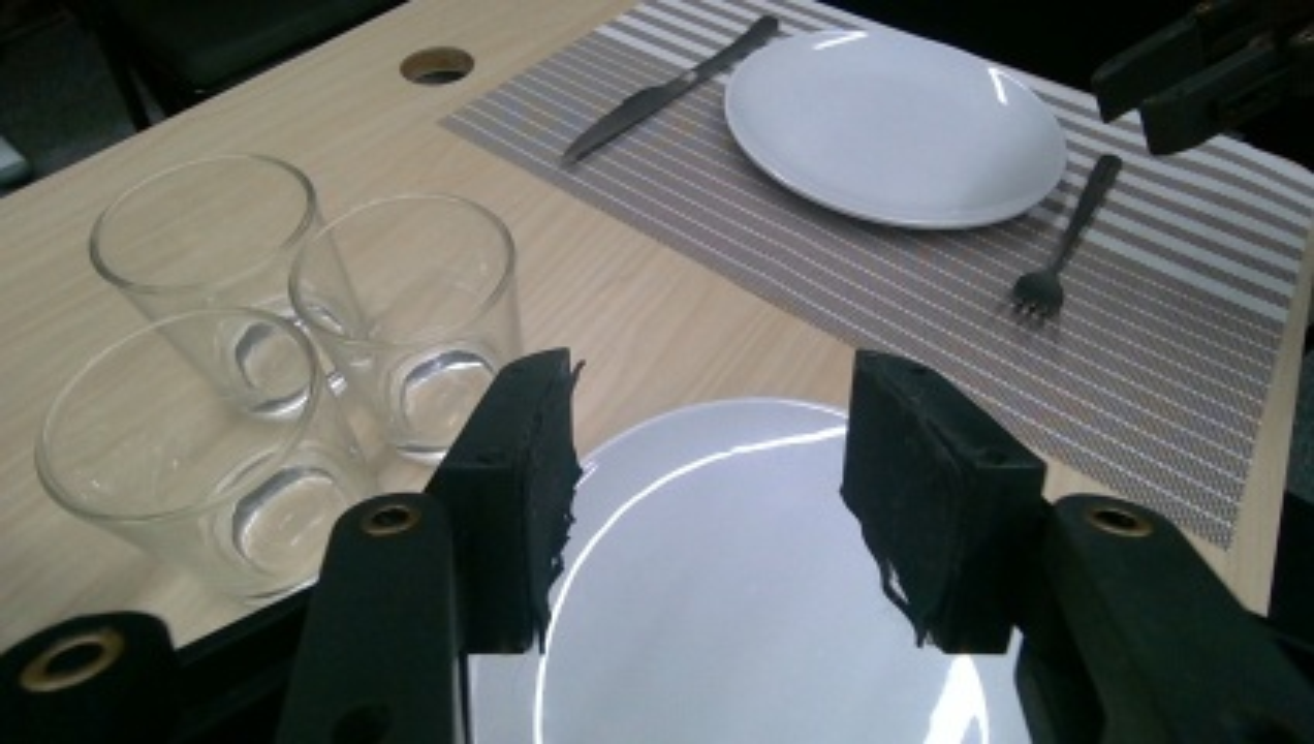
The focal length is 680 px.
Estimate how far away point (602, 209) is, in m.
0.372
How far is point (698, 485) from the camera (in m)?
0.262
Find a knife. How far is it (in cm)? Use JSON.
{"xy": [655, 97], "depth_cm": 43.3}
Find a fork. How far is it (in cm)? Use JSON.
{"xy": [1036, 286], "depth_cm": 34.2}
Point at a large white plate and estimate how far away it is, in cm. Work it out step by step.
Location: (878, 116)
Edge pixels: (733, 79), (1056, 179)
Apparent span = sqrt((1056 - 733)^2 + (179 - 79)^2) = 338 px
True span ≈ 19.8 cm
Depth = focal length * true span / apparent span = 680 * 19.8 / 338 = 39.8 cm
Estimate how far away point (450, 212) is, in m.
0.248
